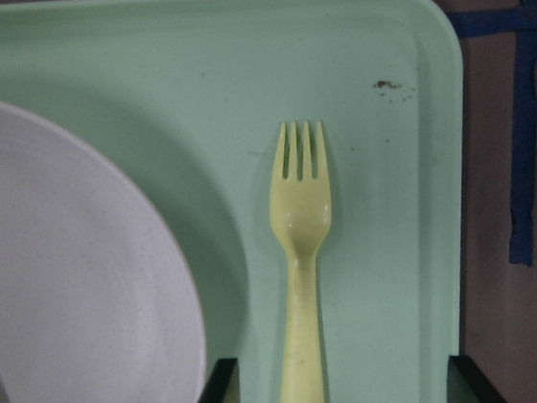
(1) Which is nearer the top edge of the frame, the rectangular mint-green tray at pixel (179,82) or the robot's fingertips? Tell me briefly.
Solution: The rectangular mint-green tray at pixel (179,82) is closer to the top edge than the robot's fingertips.
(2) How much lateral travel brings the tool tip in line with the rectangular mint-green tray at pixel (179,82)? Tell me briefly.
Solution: For the rectangular mint-green tray: 0.065 m left.
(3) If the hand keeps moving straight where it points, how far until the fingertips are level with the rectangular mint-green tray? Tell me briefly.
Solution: Approximately 0.032 m.
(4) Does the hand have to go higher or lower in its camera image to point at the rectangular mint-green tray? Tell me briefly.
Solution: Up, as the camera sees it.
